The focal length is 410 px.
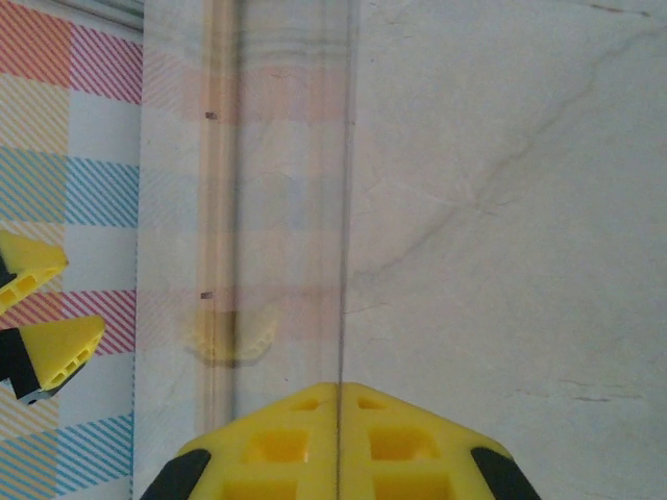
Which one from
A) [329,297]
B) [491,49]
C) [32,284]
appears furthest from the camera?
[32,284]

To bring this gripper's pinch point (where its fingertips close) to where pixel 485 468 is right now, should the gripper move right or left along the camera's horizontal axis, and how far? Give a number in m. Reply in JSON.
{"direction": "right", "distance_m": 0.021}

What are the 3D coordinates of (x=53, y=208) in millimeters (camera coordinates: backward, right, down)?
(-516, -350, -54)

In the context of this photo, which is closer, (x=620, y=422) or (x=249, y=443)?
(x=249, y=443)

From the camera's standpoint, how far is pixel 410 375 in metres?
0.17

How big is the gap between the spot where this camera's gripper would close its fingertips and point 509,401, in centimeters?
7.8

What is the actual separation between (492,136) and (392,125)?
51 millimetres

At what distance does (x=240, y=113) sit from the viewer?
299mm

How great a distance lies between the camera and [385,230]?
186 mm

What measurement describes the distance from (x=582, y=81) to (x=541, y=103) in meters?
0.01

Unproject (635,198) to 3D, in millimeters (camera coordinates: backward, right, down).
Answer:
(-112, 85, -15)

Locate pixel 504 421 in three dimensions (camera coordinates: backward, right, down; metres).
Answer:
(-0.140, 0.061, 0.059)

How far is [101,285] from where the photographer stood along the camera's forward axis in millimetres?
551

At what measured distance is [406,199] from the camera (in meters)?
0.18

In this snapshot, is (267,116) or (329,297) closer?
(329,297)

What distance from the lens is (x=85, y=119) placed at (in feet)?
1.77

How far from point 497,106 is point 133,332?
0.57 metres

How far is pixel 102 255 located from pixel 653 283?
593 millimetres

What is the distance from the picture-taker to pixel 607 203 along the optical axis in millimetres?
118

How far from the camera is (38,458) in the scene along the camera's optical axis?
1.669 feet

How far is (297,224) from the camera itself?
0.787 ft

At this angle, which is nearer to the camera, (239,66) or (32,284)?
(32,284)

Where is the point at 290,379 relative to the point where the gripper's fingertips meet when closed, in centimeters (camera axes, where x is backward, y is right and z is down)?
(-15.0, -2.4, 4.1)

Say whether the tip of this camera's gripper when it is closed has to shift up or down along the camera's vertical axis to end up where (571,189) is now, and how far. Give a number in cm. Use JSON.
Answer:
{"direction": "up", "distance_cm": 5.4}

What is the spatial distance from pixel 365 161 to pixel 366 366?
3.83 inches

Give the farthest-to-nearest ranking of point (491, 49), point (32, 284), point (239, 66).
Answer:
point (239, 66) > point (32, 284) > point (491, 49)

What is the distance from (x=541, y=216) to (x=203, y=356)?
238mm
